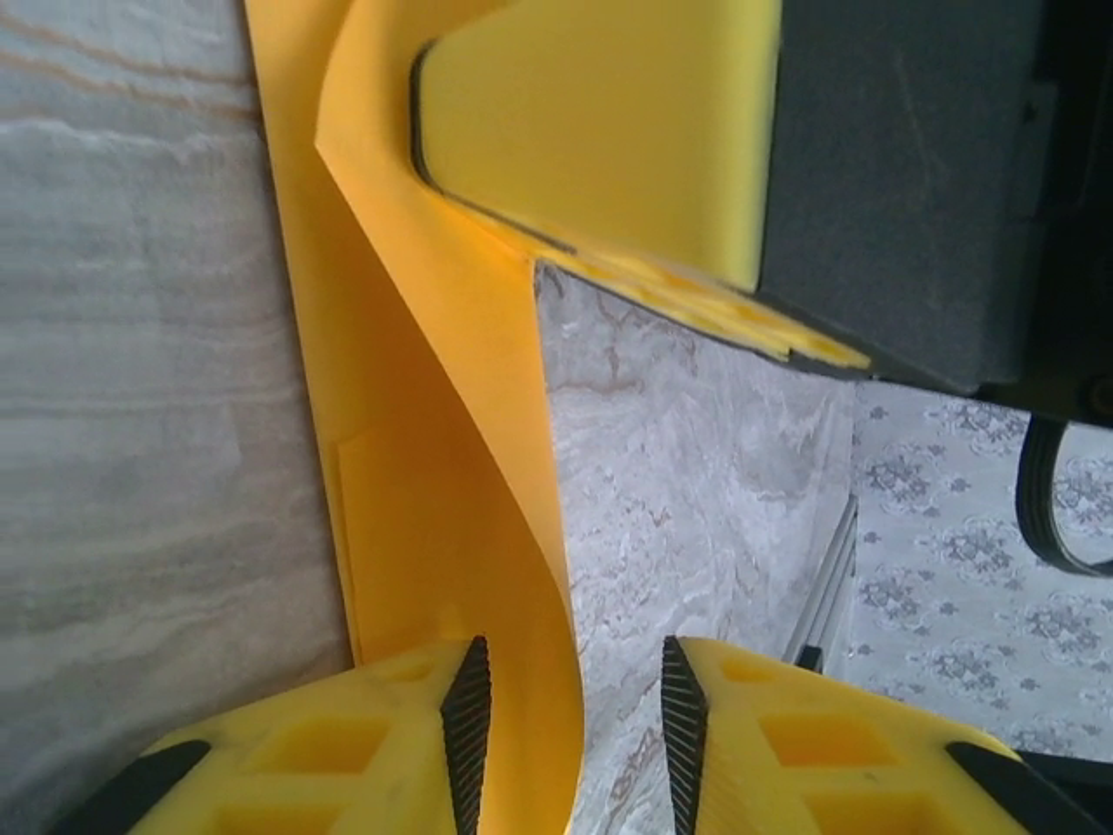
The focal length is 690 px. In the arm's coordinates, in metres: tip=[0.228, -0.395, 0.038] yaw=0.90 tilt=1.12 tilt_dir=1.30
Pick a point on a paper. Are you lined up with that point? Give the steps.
Paper: pixel (411, 294)
Where the gripper would land if lowered vertically: (465, 648)
Error right in the image ~ -0.014 m
Error up in the image ~ 0.051 m
Image right, in the arm's axes = (cos(yaw), sin(yaw)) = (cos(0.90), sin(0.90)) = (0.622, 0.783)
Image up, in the arm's axes = (-sin(yaw), cos(yaw)) = (-0.783, 0.622)
Move = error right * image right + error up * image up = -0.014 * (0.622, 0.783) + 0.051 * (-0.783, 0.622) = (-0.049, 0.021) m
Target = tip + move = (0.228, -0.395) + (-0.049, 0.021) = (0.179, -0.374) m
Length of the move = sqrt((-0.049)**2 + 0.021**2) = 0.053 m
Lined up (within 0.02 m)? 0.053 >= 0.02, so no
